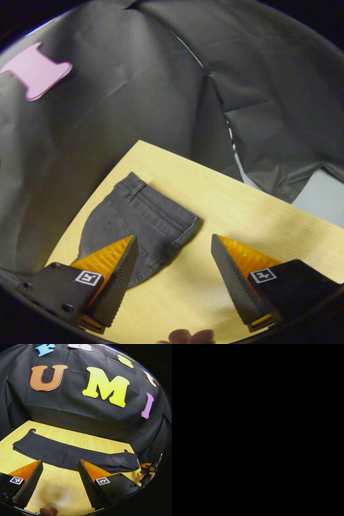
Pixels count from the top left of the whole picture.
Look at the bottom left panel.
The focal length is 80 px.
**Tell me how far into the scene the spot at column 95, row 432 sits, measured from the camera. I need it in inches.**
Around 25.3in.

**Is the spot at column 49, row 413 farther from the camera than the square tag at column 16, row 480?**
yes

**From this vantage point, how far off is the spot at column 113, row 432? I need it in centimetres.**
The camera is 64.3cm from the spot at column 113, row 432.

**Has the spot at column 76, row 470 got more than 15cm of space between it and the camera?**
yes

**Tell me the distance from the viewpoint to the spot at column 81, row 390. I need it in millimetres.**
Around 433mm.

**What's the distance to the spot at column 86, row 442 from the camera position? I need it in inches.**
It's roughly 23.0in from the lens.

